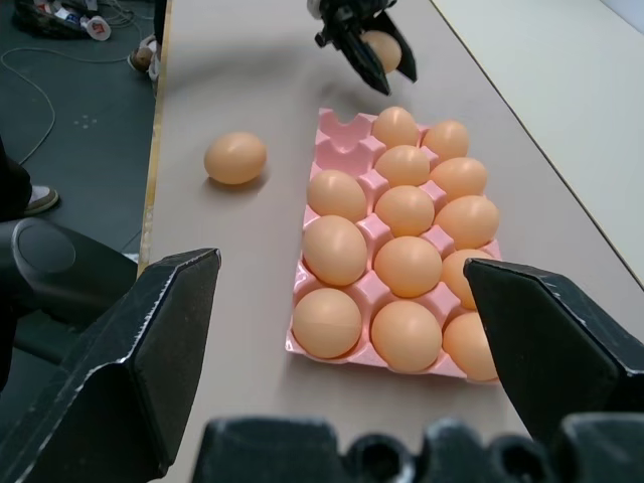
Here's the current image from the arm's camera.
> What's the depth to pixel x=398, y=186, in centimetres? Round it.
29 cm, roughly.
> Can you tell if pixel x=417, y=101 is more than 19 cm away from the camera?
Yes.
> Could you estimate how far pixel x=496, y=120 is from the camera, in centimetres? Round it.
Roughly 43 cm from the viewpoint.
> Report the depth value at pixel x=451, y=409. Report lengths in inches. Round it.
It's about 9 in away.
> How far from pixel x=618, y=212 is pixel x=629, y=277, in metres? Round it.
Estimated: 0.08 m.
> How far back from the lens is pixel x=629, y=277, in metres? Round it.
Roughly 0.32 m.
